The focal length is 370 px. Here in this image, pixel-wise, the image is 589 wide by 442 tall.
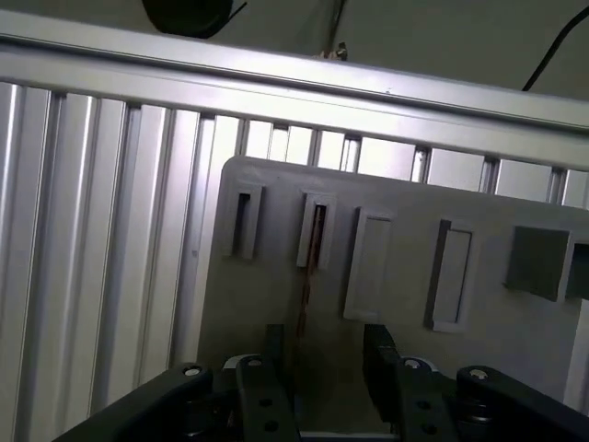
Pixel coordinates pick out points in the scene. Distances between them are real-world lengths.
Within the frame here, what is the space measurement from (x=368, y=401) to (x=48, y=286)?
18.7cm

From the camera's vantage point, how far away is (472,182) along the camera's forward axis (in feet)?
0.656

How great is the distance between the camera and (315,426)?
0.198 meters

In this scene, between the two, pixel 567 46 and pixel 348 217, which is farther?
pixel 567 46

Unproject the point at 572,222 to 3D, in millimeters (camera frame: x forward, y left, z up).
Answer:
(197, -152, 1)

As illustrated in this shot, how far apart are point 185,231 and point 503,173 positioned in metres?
0.179

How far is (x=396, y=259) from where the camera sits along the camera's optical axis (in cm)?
19.3

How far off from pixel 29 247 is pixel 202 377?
15.3 centimetres

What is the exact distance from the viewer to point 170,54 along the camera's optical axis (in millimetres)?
191

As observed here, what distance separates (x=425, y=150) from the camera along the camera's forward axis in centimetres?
20.2

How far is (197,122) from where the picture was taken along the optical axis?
19.5cm

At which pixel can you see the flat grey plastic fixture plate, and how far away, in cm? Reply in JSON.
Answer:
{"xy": [542, 341], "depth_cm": 20.0}

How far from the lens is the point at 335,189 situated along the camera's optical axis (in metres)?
0.189

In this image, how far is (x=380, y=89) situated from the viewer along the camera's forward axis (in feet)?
0.646

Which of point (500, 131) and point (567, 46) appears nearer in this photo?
point (500, 131)

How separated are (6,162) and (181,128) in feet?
0.311

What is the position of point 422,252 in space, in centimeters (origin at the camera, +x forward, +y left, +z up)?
(19.3, -6.8, -1.5)
